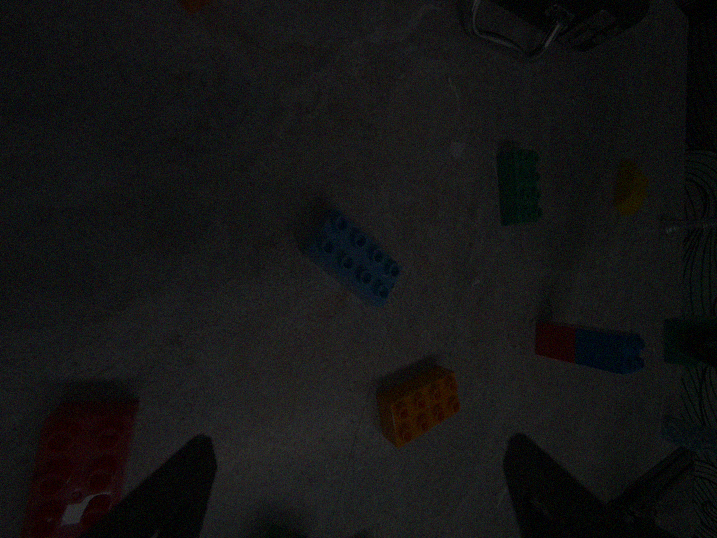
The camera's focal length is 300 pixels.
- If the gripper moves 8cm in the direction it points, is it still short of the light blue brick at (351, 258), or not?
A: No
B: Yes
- B
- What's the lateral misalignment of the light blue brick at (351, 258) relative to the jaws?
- 0.5cm left
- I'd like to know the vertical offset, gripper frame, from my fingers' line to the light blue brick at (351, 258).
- 1.0cm up
